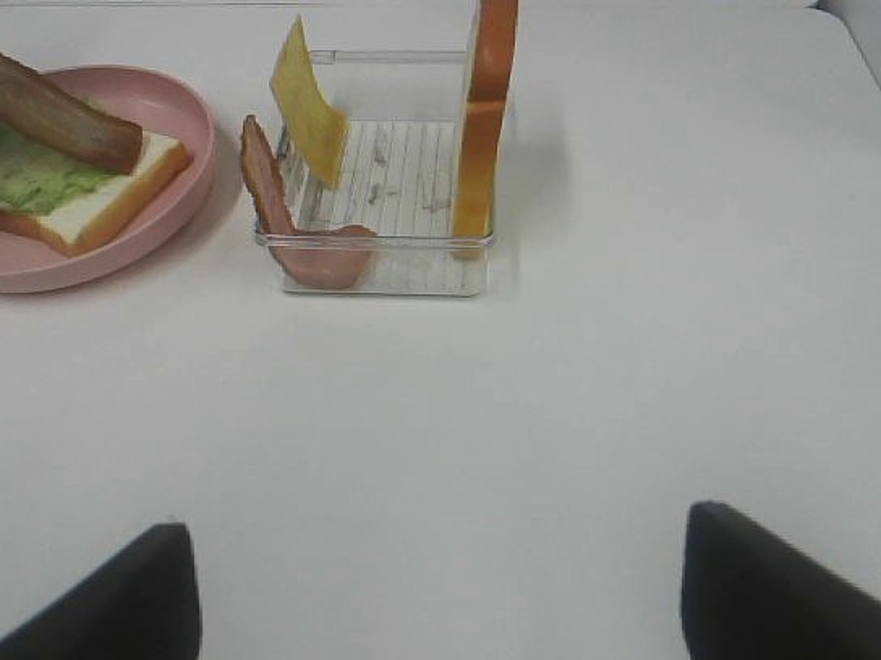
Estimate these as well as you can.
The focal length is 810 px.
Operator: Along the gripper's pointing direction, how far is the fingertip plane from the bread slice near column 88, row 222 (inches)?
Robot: 15.0 in
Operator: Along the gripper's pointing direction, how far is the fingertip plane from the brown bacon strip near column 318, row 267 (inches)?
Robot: 13.7 in
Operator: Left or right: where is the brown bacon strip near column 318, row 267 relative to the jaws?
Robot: left
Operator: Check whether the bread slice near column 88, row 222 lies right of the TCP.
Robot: no
